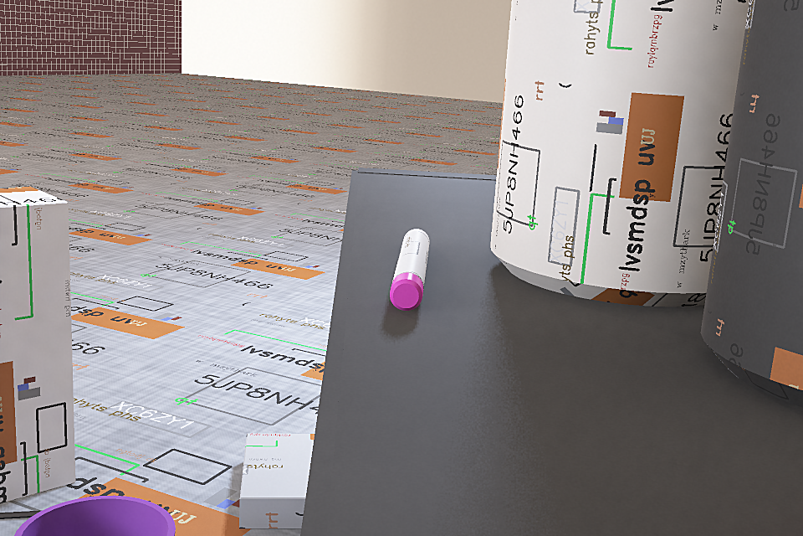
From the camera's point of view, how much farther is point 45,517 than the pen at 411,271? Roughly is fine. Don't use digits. fourteen centimetres
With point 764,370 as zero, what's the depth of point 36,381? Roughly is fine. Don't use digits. forty-one centimetres
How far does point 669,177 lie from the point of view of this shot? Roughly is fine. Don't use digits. twenty-seven centimetres
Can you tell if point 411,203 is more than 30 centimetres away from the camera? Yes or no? yes
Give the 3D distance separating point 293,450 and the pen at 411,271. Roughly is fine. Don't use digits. forty-three centimetres
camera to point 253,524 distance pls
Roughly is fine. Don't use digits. sixty centimetres
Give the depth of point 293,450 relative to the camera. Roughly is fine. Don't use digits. sixty-seven centimetres
